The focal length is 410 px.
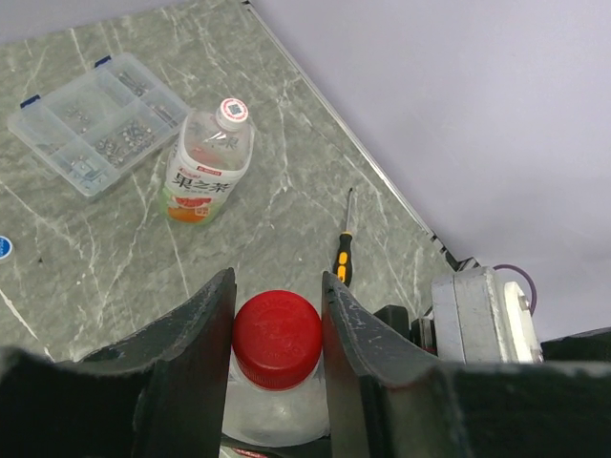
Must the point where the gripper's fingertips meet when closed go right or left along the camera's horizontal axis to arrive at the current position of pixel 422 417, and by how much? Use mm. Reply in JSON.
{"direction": "right", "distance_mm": 21}

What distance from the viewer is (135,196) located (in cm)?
56.7

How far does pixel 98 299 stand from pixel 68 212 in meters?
0.12

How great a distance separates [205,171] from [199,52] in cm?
36.9

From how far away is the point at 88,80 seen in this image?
1.792ft

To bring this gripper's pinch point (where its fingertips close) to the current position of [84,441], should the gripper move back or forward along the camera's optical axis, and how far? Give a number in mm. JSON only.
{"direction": "back", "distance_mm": 101}

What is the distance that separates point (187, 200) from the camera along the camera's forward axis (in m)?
0.51

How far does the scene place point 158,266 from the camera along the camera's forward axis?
0.55 m

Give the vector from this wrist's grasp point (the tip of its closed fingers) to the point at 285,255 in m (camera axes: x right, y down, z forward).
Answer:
(-0.022, 0.022, 0.491)

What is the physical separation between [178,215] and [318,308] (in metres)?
0.25

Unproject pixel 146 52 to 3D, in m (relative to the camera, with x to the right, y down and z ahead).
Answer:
(-0.259, -0.288, 0.663)

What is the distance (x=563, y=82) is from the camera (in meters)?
0.57

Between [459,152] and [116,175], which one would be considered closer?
[116,175]

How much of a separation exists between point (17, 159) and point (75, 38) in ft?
0.74

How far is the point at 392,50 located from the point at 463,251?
40.4 cm

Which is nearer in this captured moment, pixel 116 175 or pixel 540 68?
pixel 116 175

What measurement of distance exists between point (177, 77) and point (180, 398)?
68.5cm

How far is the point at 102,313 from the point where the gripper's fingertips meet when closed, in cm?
42.9

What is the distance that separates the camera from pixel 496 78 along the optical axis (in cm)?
62.6

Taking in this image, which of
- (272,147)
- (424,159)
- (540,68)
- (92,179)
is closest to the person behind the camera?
(92,179)

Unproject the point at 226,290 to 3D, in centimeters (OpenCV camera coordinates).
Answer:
(-2.3, 1.8, 12.2)

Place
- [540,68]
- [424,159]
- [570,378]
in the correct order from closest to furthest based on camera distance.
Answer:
[570,378] < [540,68] < [424,159]

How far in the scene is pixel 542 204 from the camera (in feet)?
2.23

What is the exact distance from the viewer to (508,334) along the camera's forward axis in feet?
0.46

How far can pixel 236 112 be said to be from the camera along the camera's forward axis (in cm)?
41.2

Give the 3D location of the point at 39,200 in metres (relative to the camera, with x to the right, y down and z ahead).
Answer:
(-0.335, -0.035, 0.509)

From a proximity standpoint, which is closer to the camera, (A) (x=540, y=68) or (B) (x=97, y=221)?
(B) (x=97, y=221)
